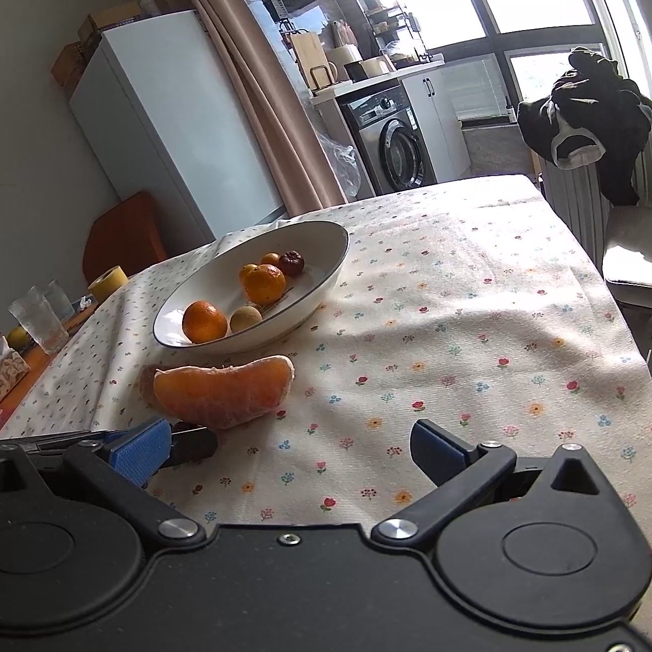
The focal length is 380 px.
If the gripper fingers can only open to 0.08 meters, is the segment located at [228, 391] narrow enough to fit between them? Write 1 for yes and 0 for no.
1
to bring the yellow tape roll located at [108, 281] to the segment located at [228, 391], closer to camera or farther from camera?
closer
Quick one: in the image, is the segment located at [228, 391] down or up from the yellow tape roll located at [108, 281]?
down
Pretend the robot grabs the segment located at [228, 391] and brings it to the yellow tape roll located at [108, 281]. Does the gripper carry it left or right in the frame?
left
